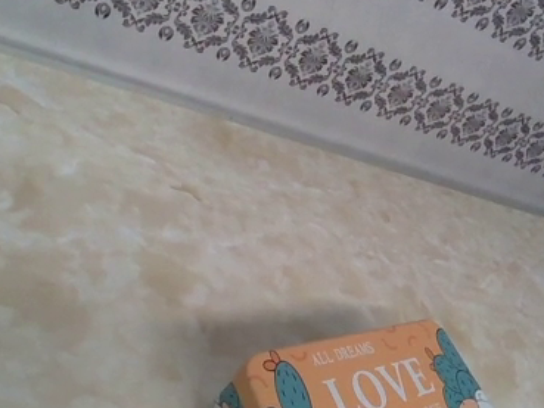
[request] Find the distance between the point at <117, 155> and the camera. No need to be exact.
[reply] The point at <117, 155> sits about 473 mm away.
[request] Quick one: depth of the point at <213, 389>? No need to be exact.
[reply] Approximately 368 mm.
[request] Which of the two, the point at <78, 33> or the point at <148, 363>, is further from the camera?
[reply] The point at <78, 33>, by depth.
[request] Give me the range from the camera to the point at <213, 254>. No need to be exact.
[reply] Approximately 451 mm.
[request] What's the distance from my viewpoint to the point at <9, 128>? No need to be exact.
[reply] Somewhere near 437 mm.
